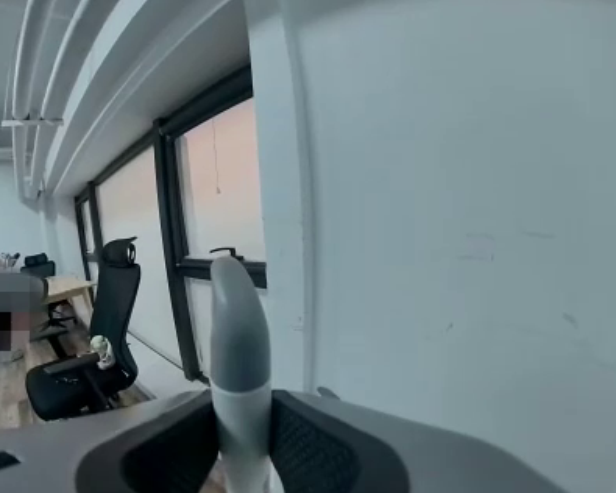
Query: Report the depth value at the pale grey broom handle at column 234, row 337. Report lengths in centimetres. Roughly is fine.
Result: About 7 cm from the camera.
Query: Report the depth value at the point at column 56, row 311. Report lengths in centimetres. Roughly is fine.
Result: About 195 cm from the camera.
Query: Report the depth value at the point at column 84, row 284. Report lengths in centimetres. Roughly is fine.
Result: About 144 cm from the camera.
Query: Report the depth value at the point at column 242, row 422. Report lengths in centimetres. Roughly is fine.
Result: About 7 cm from the camera.
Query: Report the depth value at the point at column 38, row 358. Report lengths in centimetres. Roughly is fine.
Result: About 121 cm from the camera.
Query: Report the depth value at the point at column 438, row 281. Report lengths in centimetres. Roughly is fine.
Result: About 44 cm from the camera.
